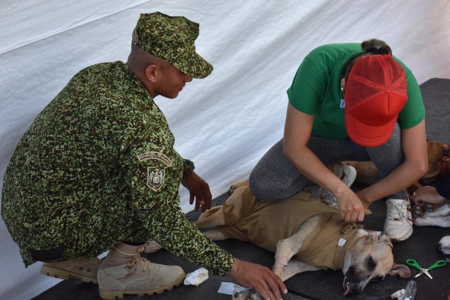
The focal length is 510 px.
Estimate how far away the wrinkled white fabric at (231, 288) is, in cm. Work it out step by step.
Opposite edges: (220, 285), (245, 290)
Physical span parallel to the image plane ≈ 13.2 cm
Span in pixels = √((245 − 220)² + (290 − 285)²) = 25 px
Distance from the camera = focal length × physical span / span in pixels = 510 × 13.2 / 25 = 269.3 cm
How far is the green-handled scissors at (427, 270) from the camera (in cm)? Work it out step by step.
Opposite edges: (405, 263), (446, 263)
Physical span parallel to the image plane ≈ 21.0 cm
Span in pixels = 446 − 405 = 41 px
Distance from the camera = focal length × physical span / span in pixels = 510 × 21.0 / 41 = 261.2 cm
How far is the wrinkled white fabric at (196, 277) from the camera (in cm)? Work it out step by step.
Opposite edges: (183, 284), (208, 271)
Physical span parallel to the image plane ≈ 14.3 cm
Span in pixels = √((208 − 183)² + (284 − 271)²) = 28 px
Distance from the camera = focal length × physical span / span in pixels = 510 × 14.3 / 28 = 260.5 cm
